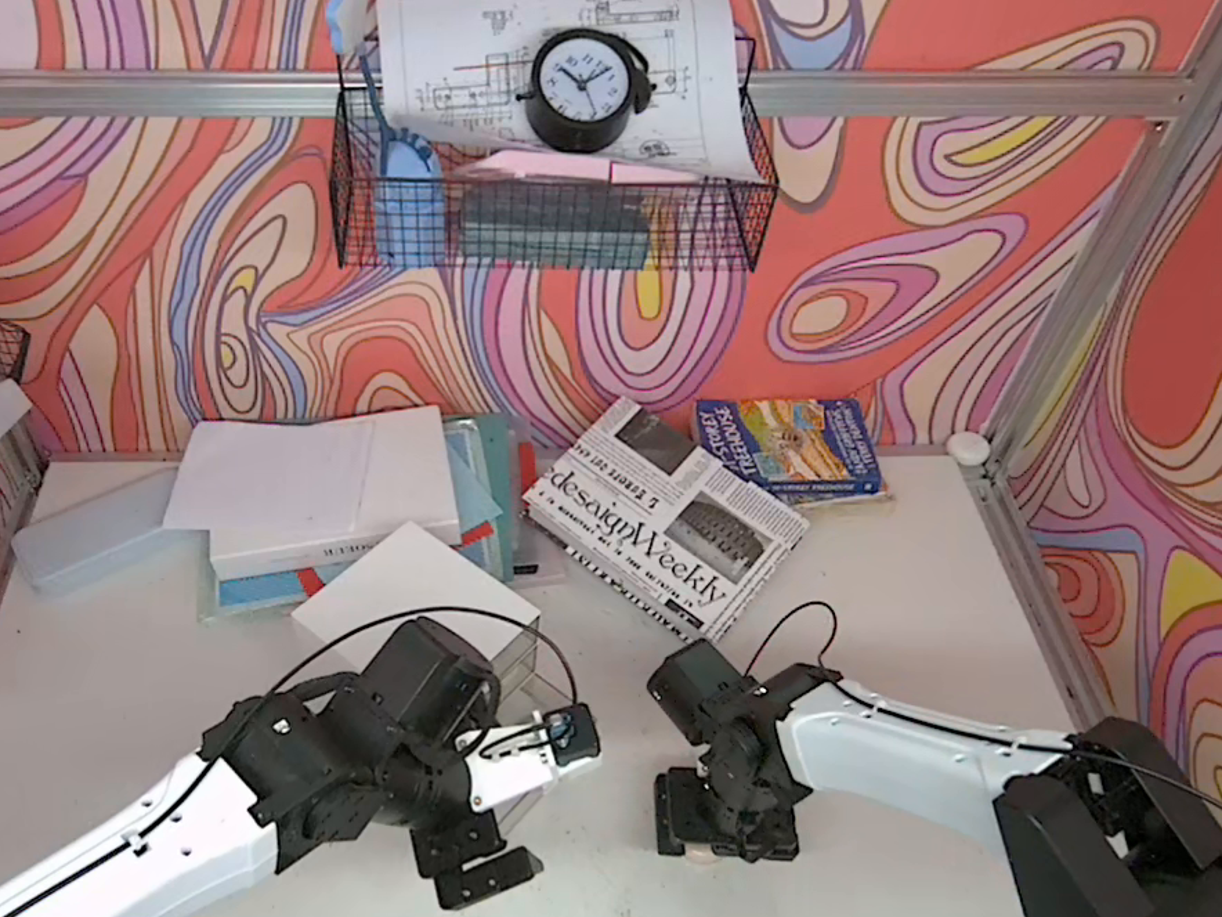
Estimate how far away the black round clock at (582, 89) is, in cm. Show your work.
Actual span ≈ 9.0 cm
Endpoints: (532, 64), (632, 114)
Span in pixels = √((632 - 532)² + (114 - 64)²) = 112 px
Focal length ≈ 1010 px
Distance from the camera = focal length × actual span / span in pixels = 1010 × 9.0 / 112 = 81.2 cm
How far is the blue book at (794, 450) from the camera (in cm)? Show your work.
Actual span ≈ 18.3 cm
Endpoints: (715, 453), (874, 447)
Span in pixels = √((874 - 715)² + (453 - 447)²) = 159 px
Distance from the camera = focal length × actual span / span in pixels = 1010 × 18.3 / 159 = 116.2 cm
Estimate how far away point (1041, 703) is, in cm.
102.8
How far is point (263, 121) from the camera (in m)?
0.958
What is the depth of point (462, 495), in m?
1.121
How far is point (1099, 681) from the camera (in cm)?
107.5
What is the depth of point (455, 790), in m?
0.646
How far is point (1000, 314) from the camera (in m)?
1.136
